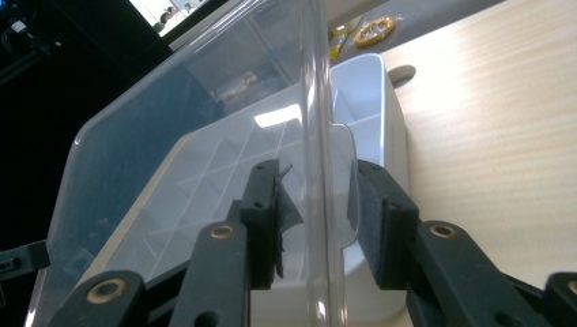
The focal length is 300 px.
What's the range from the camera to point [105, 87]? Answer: Close to 141.3 centimeters.
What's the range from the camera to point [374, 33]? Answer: Close to 162.9 centimeters.
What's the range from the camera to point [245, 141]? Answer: Close to 20.4 centimeters.
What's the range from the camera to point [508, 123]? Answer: Close to 25.0 centimeters.
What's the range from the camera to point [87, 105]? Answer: Close to 136.6 centimeters.
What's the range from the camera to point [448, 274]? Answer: Close to 5.6 centimeters.
